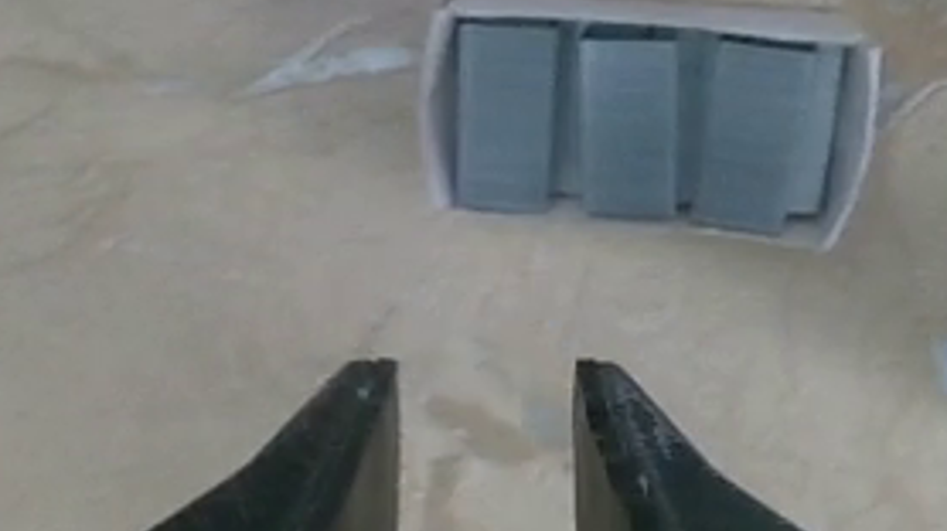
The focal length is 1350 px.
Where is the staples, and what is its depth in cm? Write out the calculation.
Position in the image: (638, 114)
Edges: (628, 42), (628, 219)
Span in pixels = 219 - 42 = 177 px
True span ~ 2.5 cm
Depth = focal length * true span / span in pixels = 1350 * 2.5 / 177 = 19.1 cm
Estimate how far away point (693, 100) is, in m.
0.177
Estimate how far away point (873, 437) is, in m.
0.208
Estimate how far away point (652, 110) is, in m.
0.176
